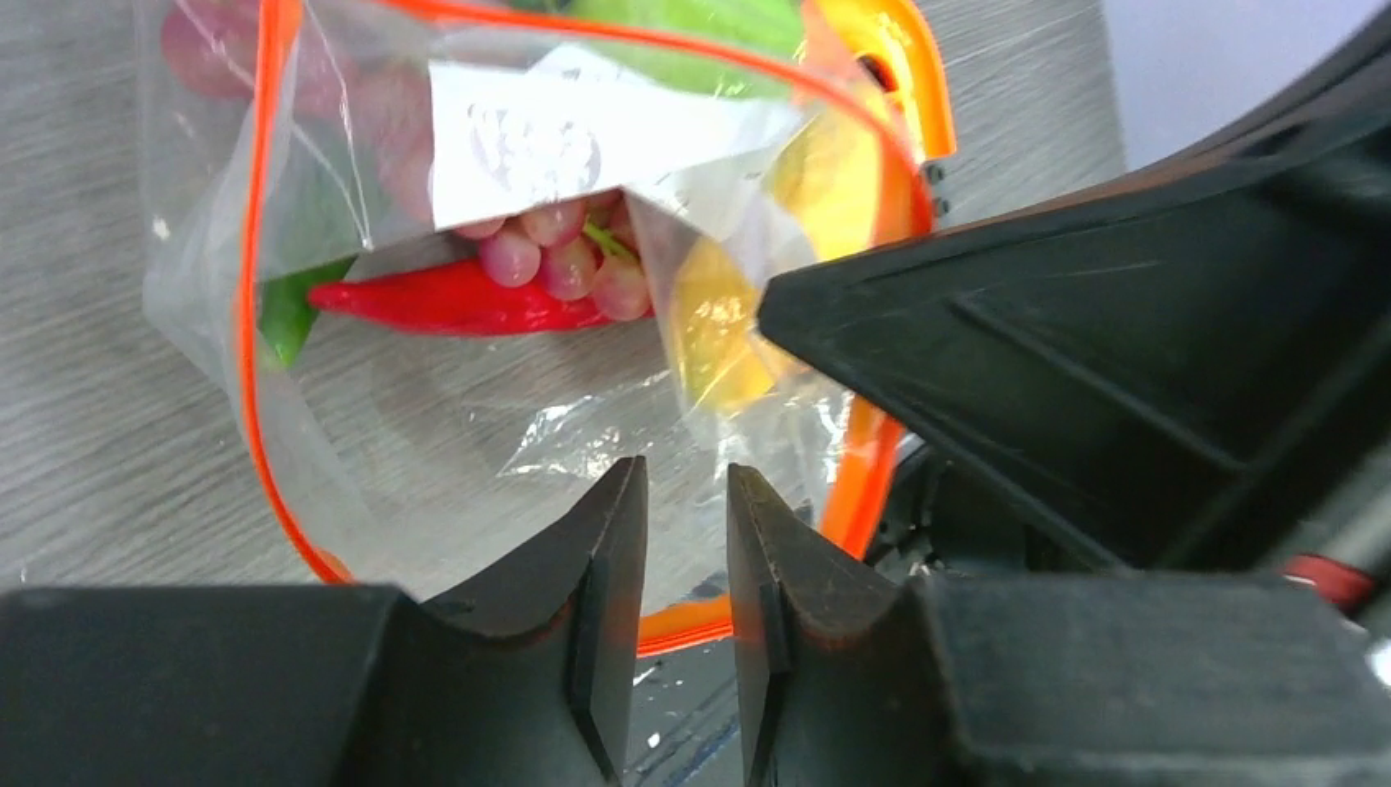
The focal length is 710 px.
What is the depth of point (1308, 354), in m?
0.098
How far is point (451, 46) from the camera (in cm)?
13.3
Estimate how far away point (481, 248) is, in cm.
20.2
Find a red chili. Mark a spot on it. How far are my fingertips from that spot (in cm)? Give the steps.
Where the fingertips would meet: pixel (679, 482), depth ≈ 14.9 cm
Red chili: pixel (437, 302), depth ≈ 19.5 cm
Ahead = object depth - fingertip depth = 19.5 - 14.9 = 4.6 cm
Right of the fingertips ≈ -6.8 cm
Down from the fingertips ≈ -4.4 cm
Distance = √(ahead² + right² + down²) = √(4.6² + (-6.8)² + (-4.4)²) = 9.3 cm
